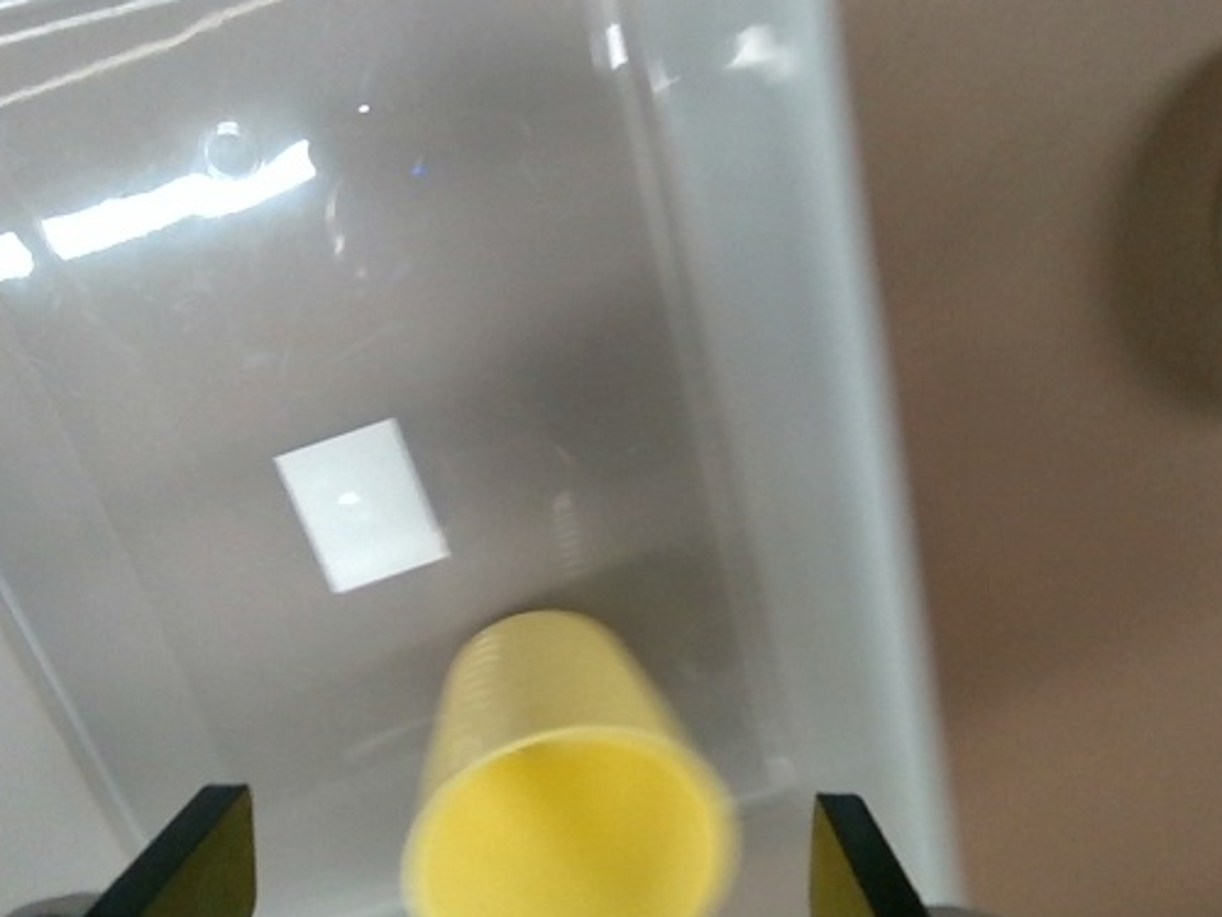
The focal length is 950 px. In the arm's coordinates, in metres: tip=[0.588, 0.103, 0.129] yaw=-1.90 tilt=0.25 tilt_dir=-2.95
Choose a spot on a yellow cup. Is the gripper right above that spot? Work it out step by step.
Yellow cup: at (570, 854)
Where the gripper would land: (506, 563)
Offset right in the picture ≈ 0.013 m
Offset up in the picture ≈ -0.066 m
Picture right, in the arm's axes = (cos(yaw), sin(yaw)) = (cos(-1.90), sin(-1.90)) = (-0.323, -0.946)
Picture up, in the arm's axes = (-sin(yaw), cos(yaw)) = (0.946, -0.323)
Move = offset right * picture right + offset up * picture up = 0.013 * (-0.323, -0.946) + (-0.066) * (0.946, -0.323) = (-0.067, 0.009) m
New position = tip + move = (0.588, 0.103) + (-0.067, 0.009) = (0.521, 0.112) m
Length of the move = sqrt((-0.067)^2 + 0.009^2) = 0.068 m
Lined up (within 0.02 m)? 0.068 >= 0.02, so no
